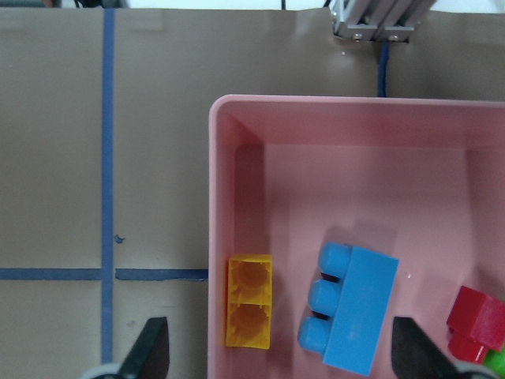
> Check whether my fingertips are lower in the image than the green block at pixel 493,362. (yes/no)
no
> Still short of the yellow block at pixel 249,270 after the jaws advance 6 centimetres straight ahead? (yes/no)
yes
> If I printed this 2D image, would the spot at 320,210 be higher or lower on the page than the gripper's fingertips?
higher
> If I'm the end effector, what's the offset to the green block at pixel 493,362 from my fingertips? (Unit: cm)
right: 18.3 centimetres, then down: 9.9 centimetres, then forward: 13.0 centimetres
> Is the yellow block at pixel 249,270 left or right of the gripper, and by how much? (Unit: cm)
left: 1.7 centimetres
